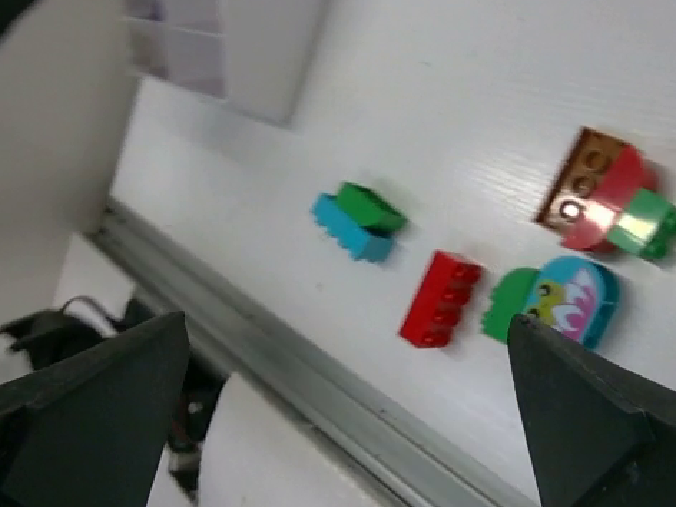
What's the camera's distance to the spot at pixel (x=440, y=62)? 40.9cm
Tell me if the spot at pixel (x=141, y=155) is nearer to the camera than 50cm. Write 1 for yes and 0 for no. 0
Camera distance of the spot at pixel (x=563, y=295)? 29.8cm
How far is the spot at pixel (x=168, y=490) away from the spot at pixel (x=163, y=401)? 51.9cm
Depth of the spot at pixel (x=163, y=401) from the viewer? 13.6cm
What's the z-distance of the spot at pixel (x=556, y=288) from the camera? 30.1cm
